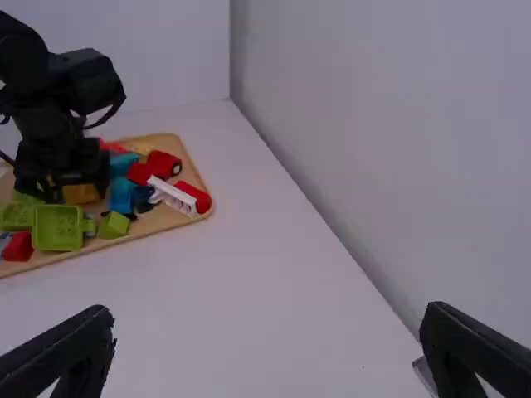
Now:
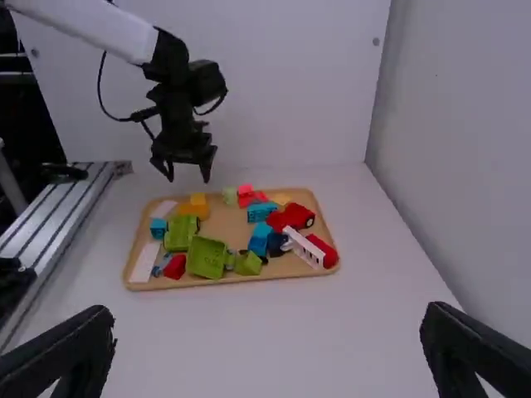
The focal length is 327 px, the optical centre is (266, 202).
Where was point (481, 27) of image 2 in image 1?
out of view
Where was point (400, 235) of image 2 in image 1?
[270, 168]
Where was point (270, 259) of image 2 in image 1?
[139, 215]
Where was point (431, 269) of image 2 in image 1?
[299, 196]
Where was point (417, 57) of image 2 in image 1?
out of view
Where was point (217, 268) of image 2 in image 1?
[75, 237]
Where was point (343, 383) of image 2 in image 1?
[229, 321]
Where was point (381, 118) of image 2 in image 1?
[239, 48]
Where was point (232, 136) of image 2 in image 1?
hidden
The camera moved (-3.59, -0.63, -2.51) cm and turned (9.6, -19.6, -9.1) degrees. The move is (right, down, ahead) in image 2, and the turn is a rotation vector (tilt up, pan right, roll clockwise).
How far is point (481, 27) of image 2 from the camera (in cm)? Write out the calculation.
Match in image 1: out of view, so can't triangulate
Depth by eye ≈ 48.2 cm
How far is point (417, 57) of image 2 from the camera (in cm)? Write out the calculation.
Match in image 1: out of view, so can't triangulate
Depth by eye ≈ 65.7 cm
